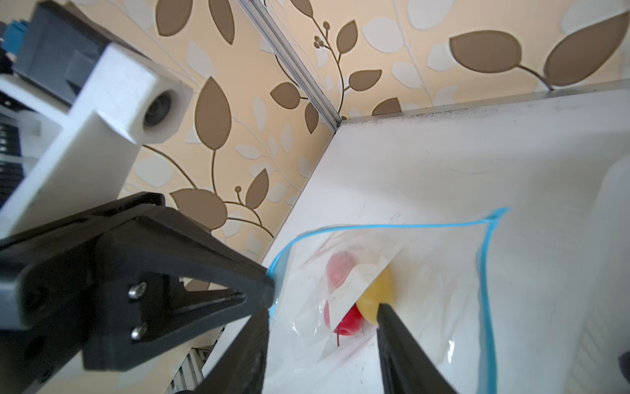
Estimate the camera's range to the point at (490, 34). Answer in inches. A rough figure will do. 14 inches
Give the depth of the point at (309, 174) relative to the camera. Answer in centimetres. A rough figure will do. 74 centimetres
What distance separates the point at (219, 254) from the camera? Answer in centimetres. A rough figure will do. 12 centimetres
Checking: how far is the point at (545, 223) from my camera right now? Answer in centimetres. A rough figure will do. 28 centimetres
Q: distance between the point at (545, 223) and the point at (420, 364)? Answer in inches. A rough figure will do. 13 inches
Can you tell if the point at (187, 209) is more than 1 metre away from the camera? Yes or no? no
